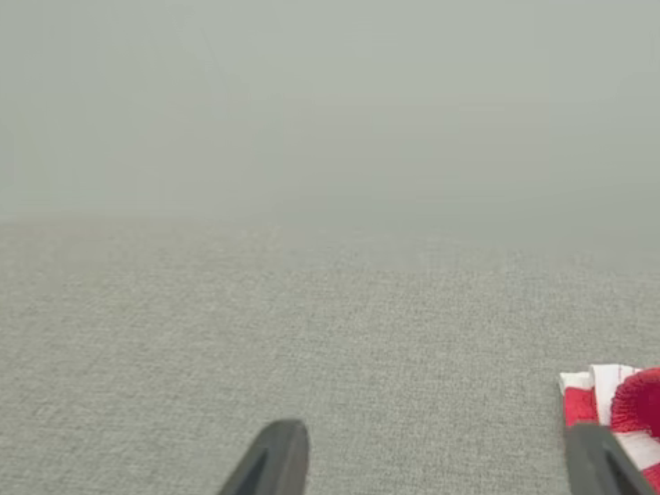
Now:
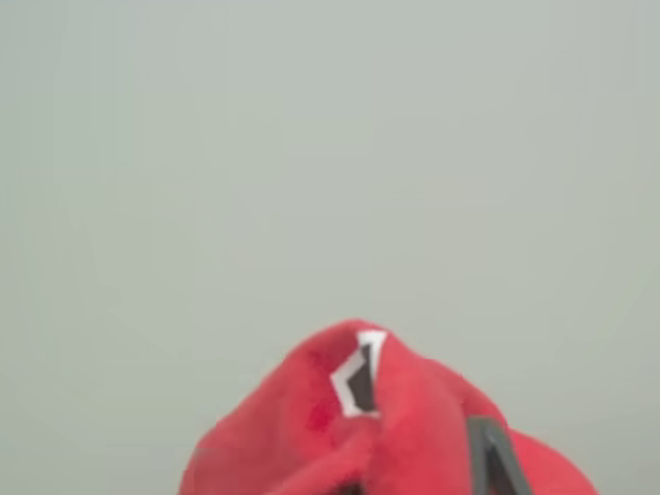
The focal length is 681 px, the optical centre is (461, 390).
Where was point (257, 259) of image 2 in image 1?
out of view
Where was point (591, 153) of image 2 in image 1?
out of view
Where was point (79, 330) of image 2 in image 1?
out of view
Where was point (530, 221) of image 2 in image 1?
out of view
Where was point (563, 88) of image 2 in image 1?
out of view
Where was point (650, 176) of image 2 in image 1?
out of view
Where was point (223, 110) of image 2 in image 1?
out of view
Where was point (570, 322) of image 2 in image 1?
out of view
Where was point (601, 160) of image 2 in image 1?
out of view
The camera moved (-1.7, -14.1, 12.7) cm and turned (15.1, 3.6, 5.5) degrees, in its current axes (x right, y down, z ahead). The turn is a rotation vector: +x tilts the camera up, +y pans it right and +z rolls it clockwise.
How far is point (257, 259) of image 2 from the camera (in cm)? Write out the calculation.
In image 1: out of view, so can't triangulate
Depth by eye ≈ 52.2 cm
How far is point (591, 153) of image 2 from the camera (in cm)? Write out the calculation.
In image 1: out of view, so can't triangulate
Depth by eye ≈ 50.5 cm
